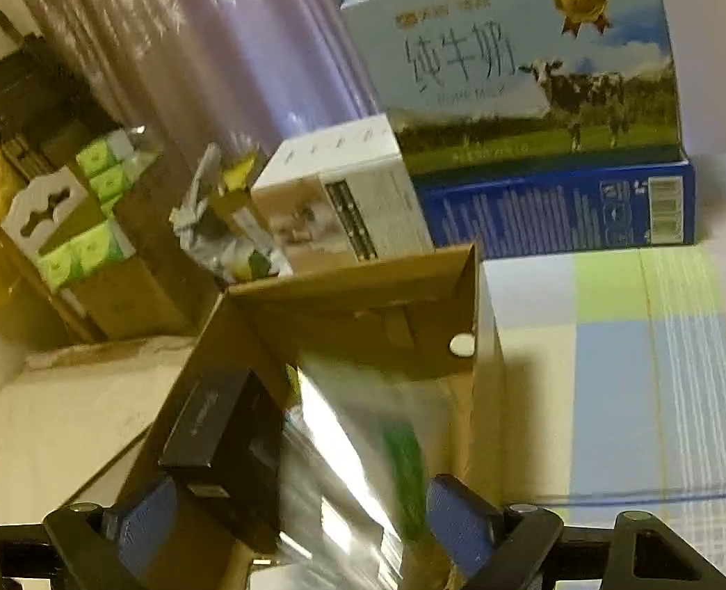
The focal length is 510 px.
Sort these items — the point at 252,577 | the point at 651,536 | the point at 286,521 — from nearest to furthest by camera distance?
the point at 651,536
the point at 252,577
the point at 286,521

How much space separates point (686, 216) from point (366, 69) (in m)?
0.33

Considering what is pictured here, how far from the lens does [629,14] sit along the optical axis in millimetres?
342

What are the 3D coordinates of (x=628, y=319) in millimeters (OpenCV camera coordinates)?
(238, 16, 421)

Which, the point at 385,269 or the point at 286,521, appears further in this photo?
the point at 385,269

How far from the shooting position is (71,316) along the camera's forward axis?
128.4cm

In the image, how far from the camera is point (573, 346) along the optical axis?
424mm

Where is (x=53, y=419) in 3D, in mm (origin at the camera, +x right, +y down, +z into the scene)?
(-779, 303, 1123)

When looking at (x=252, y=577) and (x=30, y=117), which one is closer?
(x=252, y=577)

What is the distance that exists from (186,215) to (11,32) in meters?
1.25

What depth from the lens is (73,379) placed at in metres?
1.23

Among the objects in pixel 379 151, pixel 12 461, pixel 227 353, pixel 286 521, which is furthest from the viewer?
pixel 12 461

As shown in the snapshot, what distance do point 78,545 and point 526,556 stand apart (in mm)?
75

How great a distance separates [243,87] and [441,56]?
132.1 centimetres

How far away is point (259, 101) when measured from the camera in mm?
1592

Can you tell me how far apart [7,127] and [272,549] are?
1.67 m

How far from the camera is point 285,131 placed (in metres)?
1.65

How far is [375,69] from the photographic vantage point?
443 millimetres

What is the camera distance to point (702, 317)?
1.280 ft

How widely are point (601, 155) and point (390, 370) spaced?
0.28 meters

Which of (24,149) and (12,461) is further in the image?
(24,149)

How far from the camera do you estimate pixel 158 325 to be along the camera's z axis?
3.997ft

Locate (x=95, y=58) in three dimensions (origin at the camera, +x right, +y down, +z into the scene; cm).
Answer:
(-93.7, -89.9, 158.6)
